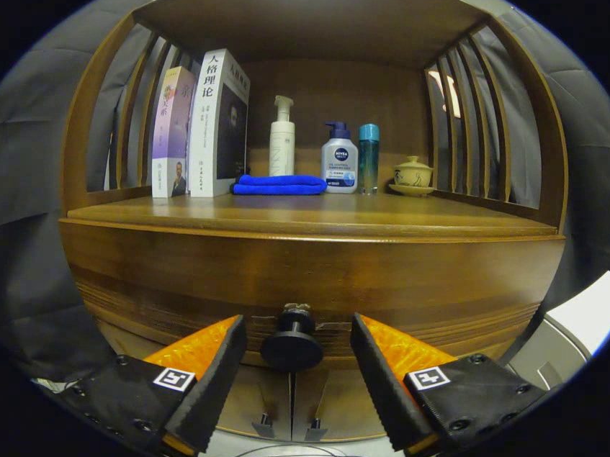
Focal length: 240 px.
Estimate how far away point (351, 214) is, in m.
0.186
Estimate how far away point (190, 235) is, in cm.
14.7
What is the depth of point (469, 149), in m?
0.295
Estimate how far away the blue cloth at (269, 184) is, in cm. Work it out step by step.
Real size ≈ 13.3 cm
Edges: (232, 184), (326, 184)
Size in pixels = 326 - 232 = 94 px
Depth = focal length × real size / size in pixels = 240 × 13.3 / 94 = 34.0 cm
